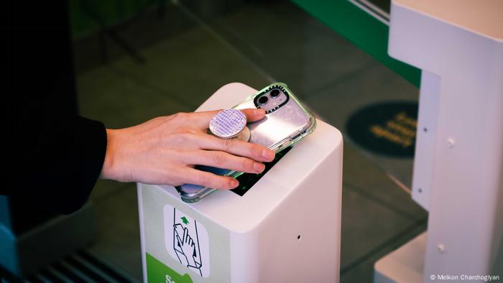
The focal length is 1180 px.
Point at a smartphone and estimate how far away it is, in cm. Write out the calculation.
Position in the image: (264, 130)
Edges: (184, 200), (297, 100)
Apparent span = √((297 - 184)² + (200 - 100)²) = 151 px
True span ≈ 14.9 cm
Distance = focal length · true span / apparent span = 1180 · 14.9 / 151 = 116.4 cm
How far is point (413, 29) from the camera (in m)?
1.270
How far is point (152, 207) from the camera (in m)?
1.181
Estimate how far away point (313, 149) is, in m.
1.152
